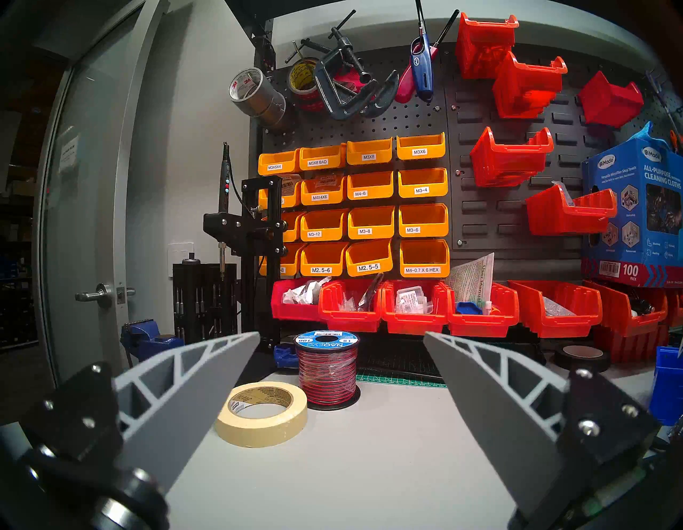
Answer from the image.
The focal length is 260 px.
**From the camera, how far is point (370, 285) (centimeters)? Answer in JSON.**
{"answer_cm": 47.3}

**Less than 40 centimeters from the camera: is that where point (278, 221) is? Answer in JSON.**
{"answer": false}

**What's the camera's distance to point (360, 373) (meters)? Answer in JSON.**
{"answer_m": 0.447}

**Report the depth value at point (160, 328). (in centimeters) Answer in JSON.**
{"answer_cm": 90.6}

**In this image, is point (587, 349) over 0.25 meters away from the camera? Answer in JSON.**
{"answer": true}

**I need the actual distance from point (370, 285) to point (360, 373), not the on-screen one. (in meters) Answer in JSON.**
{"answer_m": 0.155}

